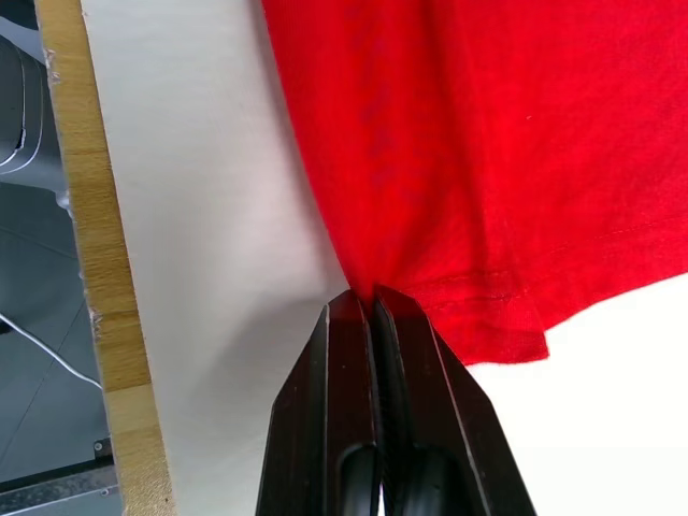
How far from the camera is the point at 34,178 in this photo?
0.327m

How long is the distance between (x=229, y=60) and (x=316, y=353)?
0.075 metres

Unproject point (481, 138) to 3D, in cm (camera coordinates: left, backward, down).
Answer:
(-3.6, -10.9, -2.9)

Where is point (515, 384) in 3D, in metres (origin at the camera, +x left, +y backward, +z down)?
(-0.045, -0.110, 0.035)

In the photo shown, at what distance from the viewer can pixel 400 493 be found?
0.061 m

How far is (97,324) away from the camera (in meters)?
0.091

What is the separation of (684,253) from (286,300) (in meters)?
0.119

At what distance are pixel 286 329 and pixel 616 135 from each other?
0.356 feet

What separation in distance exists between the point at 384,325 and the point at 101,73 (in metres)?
0.086

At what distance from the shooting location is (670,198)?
0.125 meters

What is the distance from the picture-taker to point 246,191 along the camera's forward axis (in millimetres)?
100

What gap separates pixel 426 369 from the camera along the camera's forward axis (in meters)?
0.066

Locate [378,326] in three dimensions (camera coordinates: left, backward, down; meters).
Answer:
(-0.007, -0.082, 0.014)

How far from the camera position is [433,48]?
4.17 inches

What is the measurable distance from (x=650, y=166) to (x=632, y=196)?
0.011 m

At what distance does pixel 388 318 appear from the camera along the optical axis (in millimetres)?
76

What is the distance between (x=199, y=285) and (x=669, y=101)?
14.4 centimetres

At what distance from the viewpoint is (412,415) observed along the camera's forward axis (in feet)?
0.196
